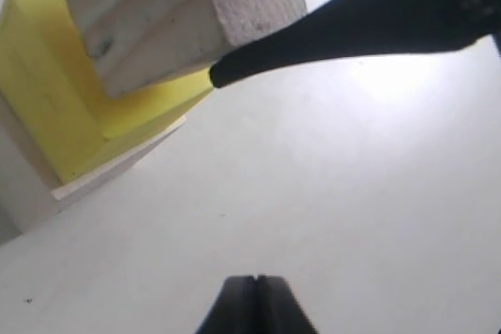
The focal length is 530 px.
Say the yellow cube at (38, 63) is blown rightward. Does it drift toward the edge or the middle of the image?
the middle
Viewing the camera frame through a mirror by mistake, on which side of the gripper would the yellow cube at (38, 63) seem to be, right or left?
right
